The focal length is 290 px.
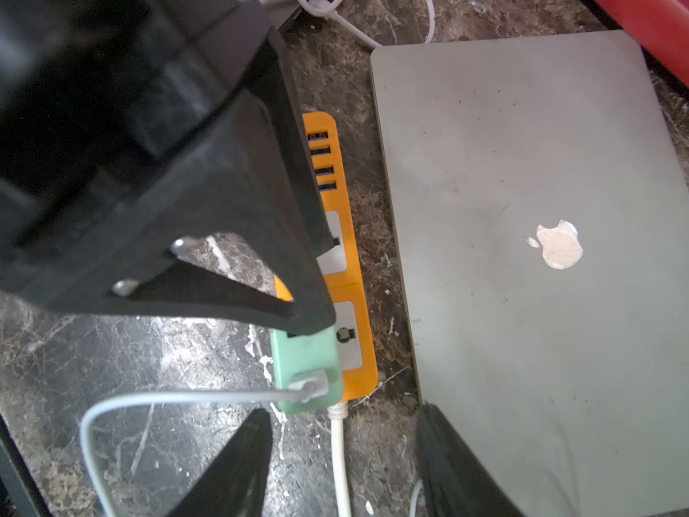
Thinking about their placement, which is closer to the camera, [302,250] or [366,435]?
[302,250]

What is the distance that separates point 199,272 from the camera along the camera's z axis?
0.09 metres

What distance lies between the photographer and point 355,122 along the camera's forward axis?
0.21 m

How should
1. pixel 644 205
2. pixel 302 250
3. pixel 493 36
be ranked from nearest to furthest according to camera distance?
1. pixel 302 250
2. pixel 644 205
3. pixel 493 36

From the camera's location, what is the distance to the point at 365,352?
0.521ft

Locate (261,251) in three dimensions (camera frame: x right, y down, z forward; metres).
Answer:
(-0.020, -0.002, 0.069)

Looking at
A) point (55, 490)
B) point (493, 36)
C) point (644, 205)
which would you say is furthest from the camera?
point (493, 36)

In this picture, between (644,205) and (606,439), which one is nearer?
(606,439)

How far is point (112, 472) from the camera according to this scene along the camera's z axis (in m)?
0.17

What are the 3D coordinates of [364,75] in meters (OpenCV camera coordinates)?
(0.015, -0.131, 0.222)

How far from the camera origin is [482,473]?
0.219 feet

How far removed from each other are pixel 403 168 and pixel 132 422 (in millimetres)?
224

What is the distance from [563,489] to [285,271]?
208mm

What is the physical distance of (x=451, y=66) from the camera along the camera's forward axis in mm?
212

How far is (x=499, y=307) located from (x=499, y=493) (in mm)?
140

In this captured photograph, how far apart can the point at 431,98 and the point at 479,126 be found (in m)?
0.04

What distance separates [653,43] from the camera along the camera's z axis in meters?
0.22

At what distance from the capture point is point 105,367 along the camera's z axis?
7.03 inches

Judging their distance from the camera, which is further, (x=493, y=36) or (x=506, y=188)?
(x=493, y=36)

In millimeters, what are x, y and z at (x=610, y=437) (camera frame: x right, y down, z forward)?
(159, 100, 175)

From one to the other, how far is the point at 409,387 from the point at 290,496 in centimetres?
9.2

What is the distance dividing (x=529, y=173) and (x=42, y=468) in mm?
346

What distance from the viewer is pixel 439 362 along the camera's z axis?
6.98 inches
